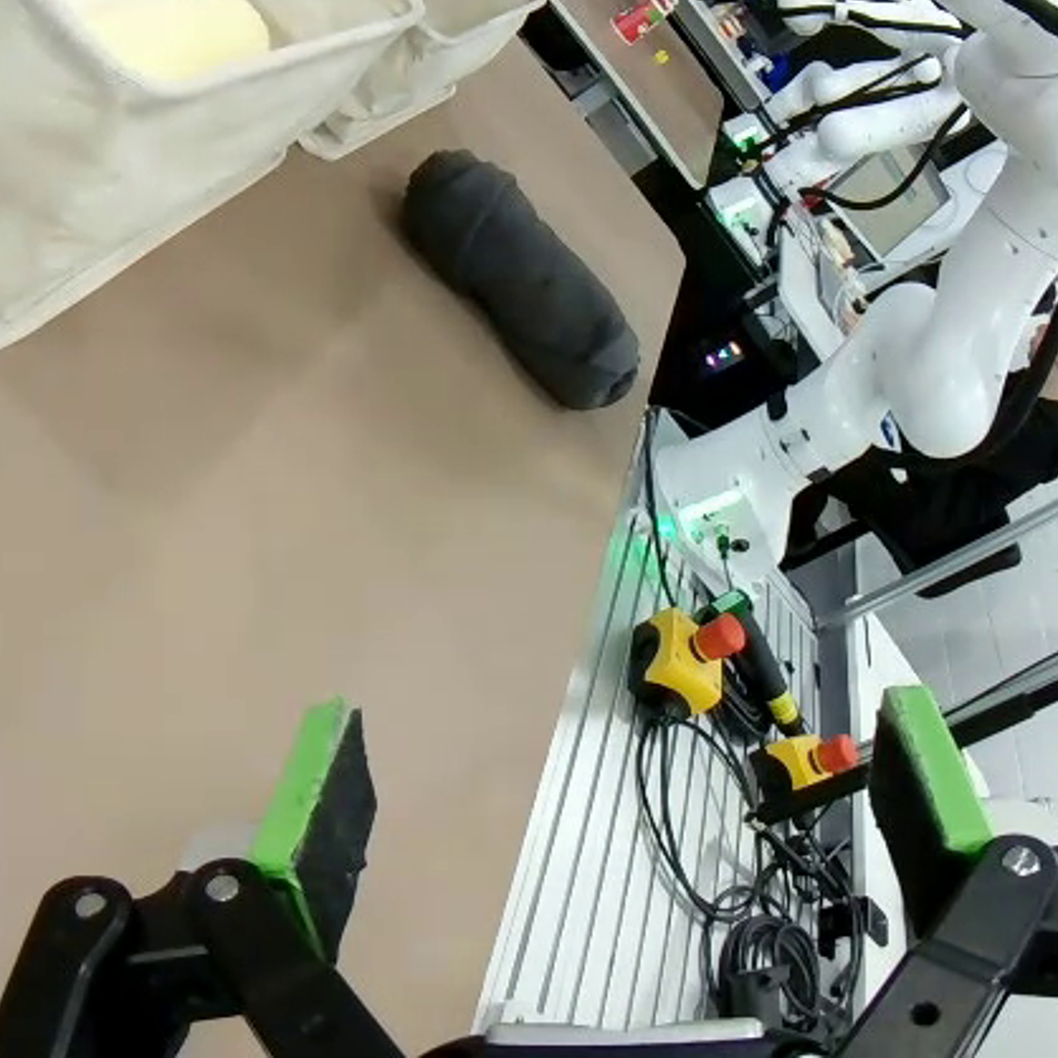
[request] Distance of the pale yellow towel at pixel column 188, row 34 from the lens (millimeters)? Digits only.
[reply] 378
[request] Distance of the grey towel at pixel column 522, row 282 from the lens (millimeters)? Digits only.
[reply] 602
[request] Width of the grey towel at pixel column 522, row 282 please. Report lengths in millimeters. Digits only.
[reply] 75
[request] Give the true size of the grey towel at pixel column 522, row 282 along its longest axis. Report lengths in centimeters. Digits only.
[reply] 22
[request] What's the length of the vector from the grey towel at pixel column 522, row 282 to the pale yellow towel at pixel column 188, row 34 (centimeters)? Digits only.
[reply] 28
